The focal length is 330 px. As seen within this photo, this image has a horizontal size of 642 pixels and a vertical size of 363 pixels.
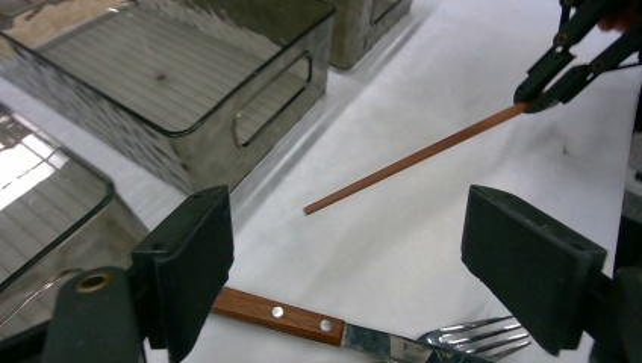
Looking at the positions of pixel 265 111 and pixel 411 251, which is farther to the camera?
pixel 265 111

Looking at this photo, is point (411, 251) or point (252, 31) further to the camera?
point (252, 31)

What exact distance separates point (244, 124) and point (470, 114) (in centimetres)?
19.4

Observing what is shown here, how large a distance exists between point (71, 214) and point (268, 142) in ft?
0.449

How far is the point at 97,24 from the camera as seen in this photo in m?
0.329

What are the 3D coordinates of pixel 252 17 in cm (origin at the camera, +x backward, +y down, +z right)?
(-28.4, -14.3, -6.0)

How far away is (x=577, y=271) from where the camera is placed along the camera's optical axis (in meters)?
0.063

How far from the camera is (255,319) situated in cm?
17.6

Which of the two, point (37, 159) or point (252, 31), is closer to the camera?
point (37, 159)

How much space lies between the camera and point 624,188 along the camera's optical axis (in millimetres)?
250

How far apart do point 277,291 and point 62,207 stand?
6.06 inches

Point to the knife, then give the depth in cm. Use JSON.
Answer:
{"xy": [280, 313], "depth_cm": 17.7}

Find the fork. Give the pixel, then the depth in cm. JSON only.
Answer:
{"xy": [477, 336], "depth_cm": 18.5}

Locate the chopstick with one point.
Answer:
(409, 159)

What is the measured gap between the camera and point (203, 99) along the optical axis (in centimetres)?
27.8

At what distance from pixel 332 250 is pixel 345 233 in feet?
0.050

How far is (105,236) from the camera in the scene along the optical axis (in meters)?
0.145

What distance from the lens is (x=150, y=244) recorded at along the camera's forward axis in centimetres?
6.6

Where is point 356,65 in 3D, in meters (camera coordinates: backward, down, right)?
(-0.317, -0.112, 0.034)

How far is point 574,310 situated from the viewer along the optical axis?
0.065 m
